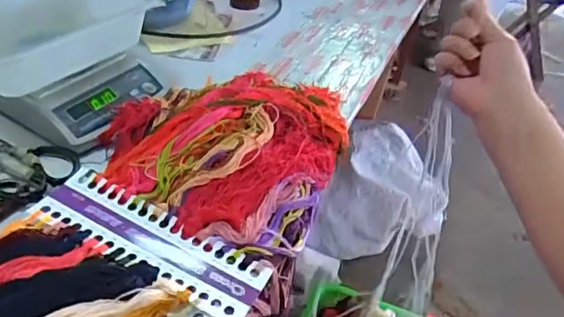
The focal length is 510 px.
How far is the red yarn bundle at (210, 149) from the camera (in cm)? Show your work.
Edges: (101, 140), (349, 140)
Actual size ≈ 33.2 cm
Size in pixels = 349 - 101 = 248 px
Depth = focal length · actual size / size in pixels = 510 · 33.2 / 248 = 68.3 cm
